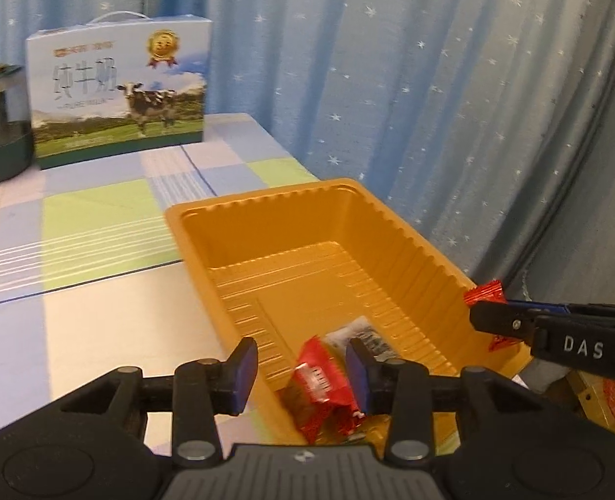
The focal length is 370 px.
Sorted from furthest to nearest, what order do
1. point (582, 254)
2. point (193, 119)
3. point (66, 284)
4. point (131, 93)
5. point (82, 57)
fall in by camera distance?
point (582, 254), point (193, 119), point (131, 93), point (82, 57), point (66, 284)

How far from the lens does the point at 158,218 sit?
39.2cm

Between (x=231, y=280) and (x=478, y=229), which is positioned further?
(x=478, y=229)

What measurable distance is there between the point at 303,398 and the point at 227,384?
0.137 m

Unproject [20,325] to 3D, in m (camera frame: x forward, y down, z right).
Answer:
(0.245, 0.065, -0.254)

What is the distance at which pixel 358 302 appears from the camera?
0.353 metres

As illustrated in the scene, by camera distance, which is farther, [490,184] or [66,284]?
[490,184]

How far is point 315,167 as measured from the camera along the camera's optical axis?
88.4 centimetres

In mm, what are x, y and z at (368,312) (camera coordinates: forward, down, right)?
(343, 60, 59)

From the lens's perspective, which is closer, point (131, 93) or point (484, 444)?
point (484, 444)

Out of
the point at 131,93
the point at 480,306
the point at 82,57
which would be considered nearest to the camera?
the point at 480,306

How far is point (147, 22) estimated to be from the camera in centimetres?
40.1

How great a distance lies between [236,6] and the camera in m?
0.588

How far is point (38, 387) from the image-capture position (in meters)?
0.211

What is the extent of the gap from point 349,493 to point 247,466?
19 mm

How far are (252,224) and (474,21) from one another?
0.803 metres

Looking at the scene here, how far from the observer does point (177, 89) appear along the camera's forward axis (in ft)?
1.597

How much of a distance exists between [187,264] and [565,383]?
145.5 centimetres

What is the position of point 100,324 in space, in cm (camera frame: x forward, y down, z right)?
(27.2, 6.2, -17.6)

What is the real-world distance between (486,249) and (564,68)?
61.1cm

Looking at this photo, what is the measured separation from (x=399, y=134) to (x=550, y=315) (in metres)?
0.855

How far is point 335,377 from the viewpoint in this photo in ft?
0.716

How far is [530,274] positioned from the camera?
43.48 inches
